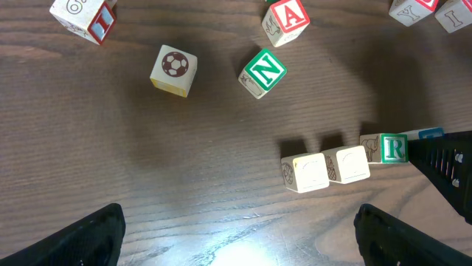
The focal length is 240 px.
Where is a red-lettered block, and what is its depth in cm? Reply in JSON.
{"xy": [85, 15], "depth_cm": 18.5}
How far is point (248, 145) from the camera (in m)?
0.230
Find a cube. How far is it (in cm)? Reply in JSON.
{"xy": [174, 70], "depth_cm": 19.3}
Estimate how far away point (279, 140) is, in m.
0.236
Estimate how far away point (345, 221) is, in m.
0.240
